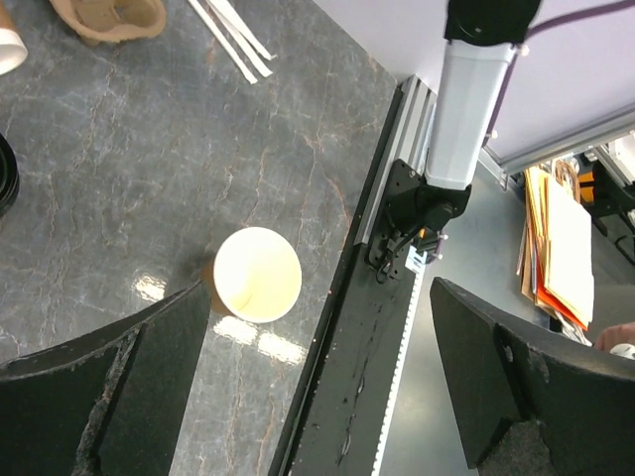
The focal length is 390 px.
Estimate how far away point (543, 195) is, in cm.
84.5
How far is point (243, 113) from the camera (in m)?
0.50
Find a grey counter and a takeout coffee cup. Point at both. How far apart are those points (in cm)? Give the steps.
Grey counter: pixel (120, 149), depth: about 40.2 cm
Takeout coffee cup: pixel (257, 276), depth: about 43.7 cm
Difference across the image: about 19.3 cm
Depth difference = 43.7 - 40.2 = 3.5 cm
Straight-line distance = sqrt(difference across the image^2 + depth difference^2) = sqrt(19.3^2 + 3.5^2) = 19.6 cm
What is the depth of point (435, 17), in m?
0.64
